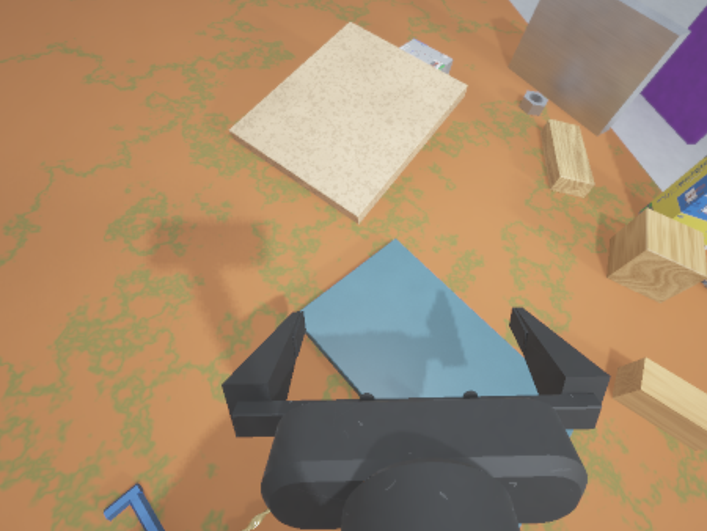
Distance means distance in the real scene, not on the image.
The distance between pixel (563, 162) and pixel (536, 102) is 0.101 meters.
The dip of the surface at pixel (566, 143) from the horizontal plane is 0 degrees.
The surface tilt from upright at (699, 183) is 0 degrees.
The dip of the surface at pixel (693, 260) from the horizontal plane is 1 degree.
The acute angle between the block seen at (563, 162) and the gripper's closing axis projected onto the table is 81 degrees.
